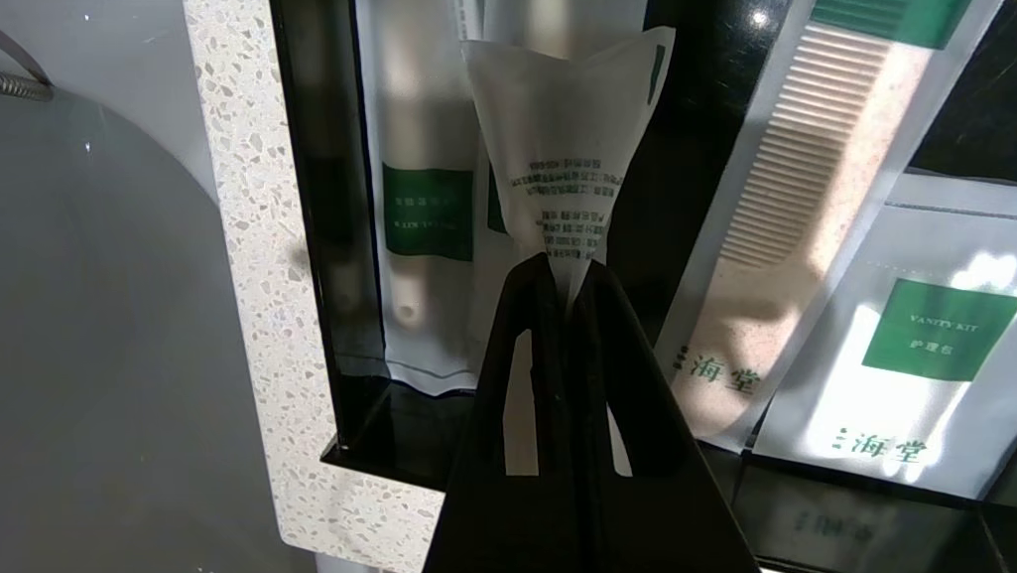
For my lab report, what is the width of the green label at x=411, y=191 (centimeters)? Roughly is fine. Probably around 3 centimeters.
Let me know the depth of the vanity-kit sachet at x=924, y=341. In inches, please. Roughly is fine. Approximately 7 inches.
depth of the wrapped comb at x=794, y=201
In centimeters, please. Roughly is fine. The camera is 16 centimeters from the wrapped comb at x=794, y=201.
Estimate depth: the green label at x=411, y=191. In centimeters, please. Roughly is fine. The camera is 18 centimeters from the green label at x=411, y=191.
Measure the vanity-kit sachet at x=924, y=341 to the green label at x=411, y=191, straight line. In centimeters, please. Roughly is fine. ~14 centimeters
